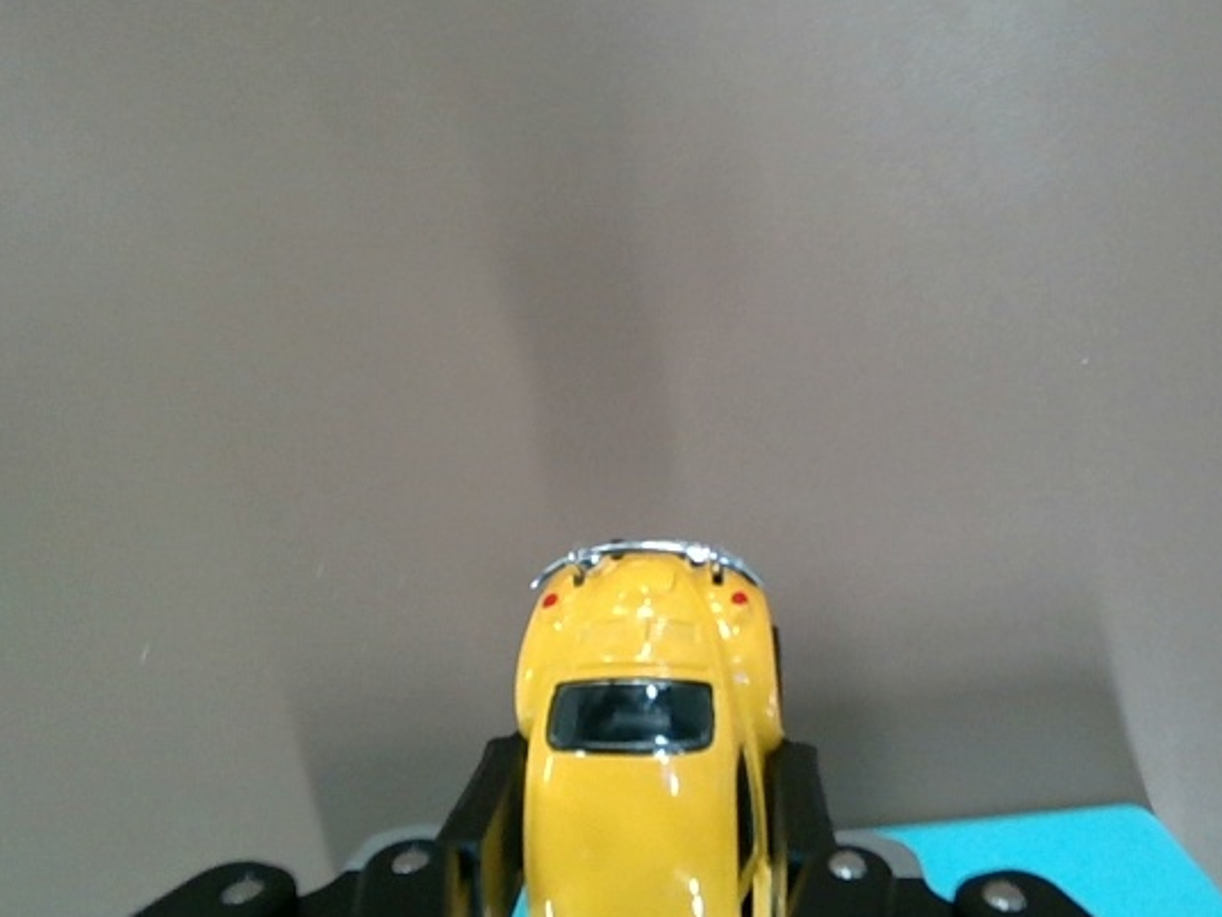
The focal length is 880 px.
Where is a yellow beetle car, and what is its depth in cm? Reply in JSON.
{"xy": [647, 697], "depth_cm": 14.1}
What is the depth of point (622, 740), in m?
0.139
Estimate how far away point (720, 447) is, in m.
0.334
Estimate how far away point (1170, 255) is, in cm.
30.3
